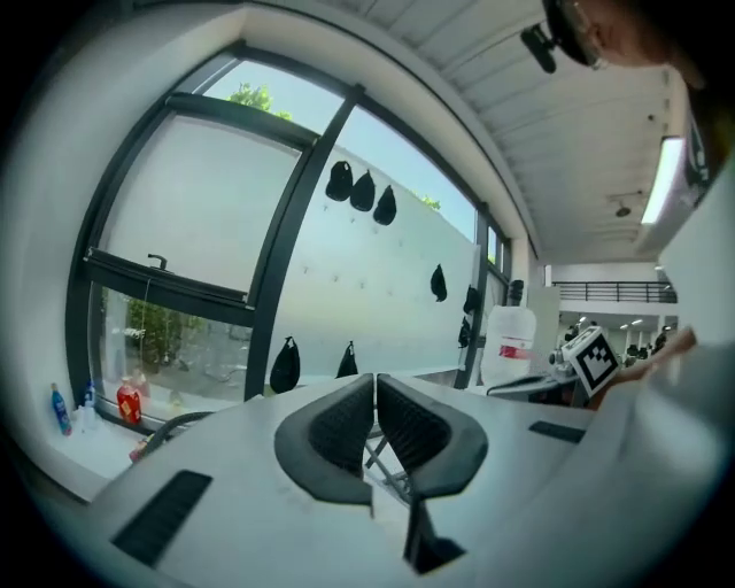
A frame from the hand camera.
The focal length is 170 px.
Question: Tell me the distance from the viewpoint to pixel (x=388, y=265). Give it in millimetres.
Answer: ~1001 millimetres

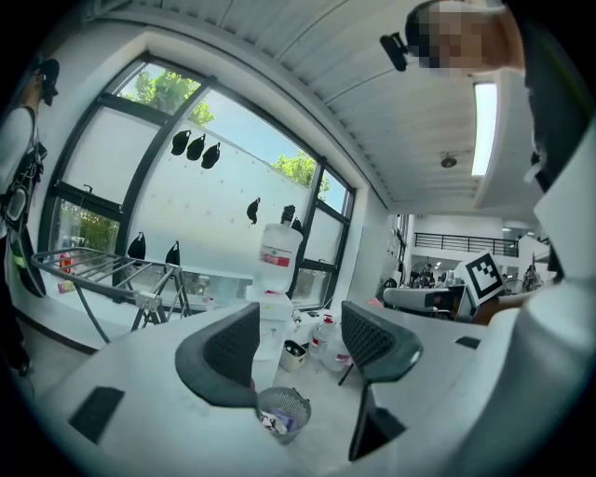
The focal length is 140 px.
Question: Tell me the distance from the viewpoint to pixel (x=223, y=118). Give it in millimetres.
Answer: ~1030 millimetres

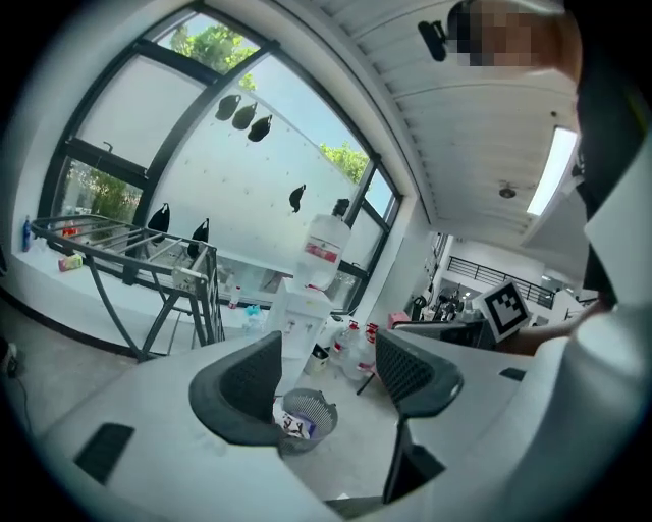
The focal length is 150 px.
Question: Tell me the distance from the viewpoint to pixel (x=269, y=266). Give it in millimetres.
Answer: ~1354 millimetres

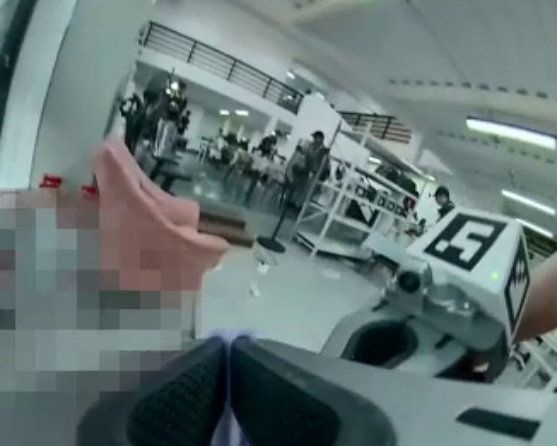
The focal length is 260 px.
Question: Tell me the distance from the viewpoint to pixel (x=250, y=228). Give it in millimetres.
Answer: ~3475 millimetres

